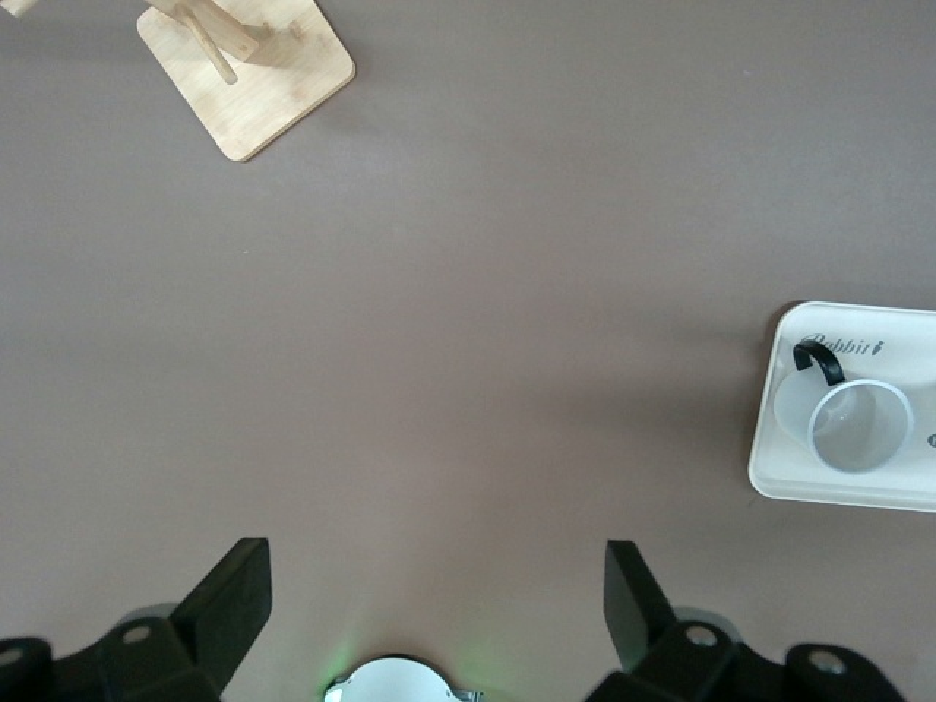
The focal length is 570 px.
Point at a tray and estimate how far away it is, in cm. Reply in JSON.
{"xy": [879, 342], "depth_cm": 59.1}
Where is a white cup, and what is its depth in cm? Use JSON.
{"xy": [853, 424], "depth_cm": 59.0}
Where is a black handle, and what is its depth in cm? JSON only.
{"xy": [808, 350], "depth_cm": 55.2}
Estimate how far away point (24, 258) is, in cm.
62.2
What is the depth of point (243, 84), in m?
0.560
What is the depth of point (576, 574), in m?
0.672
